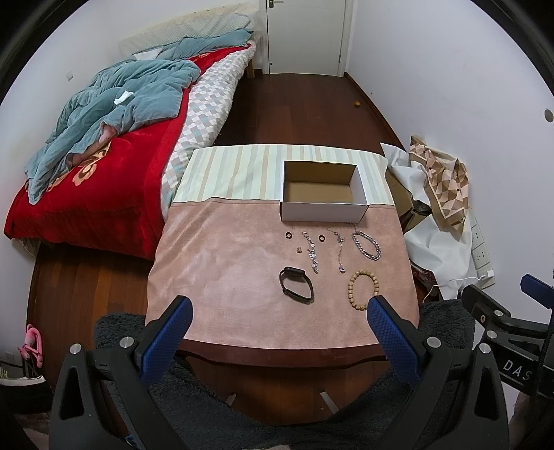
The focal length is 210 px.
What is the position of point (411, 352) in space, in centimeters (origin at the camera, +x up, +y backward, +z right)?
(-4.7, -6.2, 5.3)

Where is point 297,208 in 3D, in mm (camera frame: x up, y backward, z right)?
(53, -423, 38)

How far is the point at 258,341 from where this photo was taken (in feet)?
1.154

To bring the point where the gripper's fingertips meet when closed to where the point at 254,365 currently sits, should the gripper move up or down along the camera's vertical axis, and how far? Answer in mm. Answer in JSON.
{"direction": "down", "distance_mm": 200}

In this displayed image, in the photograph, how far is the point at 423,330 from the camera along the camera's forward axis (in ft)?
1.041

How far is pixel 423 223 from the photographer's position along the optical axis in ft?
2.546

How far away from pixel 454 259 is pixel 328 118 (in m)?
1.320

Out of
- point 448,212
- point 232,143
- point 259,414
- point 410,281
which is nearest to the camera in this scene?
point 410,281

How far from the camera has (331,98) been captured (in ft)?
5.314

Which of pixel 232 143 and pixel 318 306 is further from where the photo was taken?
pixel 232 143

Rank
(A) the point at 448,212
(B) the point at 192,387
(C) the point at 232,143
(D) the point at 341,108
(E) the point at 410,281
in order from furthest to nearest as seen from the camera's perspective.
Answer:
(D) the point at 341,108, (C) the point at 232,143, (A) the point at 448,212, (E) the point at 410,281, (B) the point at 192,387

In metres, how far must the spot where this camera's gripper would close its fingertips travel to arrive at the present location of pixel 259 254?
0.306

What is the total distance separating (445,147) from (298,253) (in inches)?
39.21

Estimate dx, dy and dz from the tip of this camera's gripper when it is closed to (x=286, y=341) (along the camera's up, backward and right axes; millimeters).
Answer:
(-159, -221, 15)

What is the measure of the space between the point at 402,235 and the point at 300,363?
0.369m

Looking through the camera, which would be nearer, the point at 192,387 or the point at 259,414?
the point at 192,387

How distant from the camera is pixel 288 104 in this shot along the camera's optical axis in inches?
60.73

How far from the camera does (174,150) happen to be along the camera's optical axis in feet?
1.798

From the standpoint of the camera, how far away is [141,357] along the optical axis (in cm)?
5.9

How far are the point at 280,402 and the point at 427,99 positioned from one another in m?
1.637

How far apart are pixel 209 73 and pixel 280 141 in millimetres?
638

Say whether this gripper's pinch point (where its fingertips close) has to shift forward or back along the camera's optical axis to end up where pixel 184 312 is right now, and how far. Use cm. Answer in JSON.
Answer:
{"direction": "back", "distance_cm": 3.2}

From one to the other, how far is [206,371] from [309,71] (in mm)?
2806

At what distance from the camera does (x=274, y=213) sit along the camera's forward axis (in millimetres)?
481

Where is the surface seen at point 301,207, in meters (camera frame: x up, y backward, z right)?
(0.055, -0.420, 0.046)

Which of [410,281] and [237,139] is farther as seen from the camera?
[237,139]

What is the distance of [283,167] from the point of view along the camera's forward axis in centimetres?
45.3
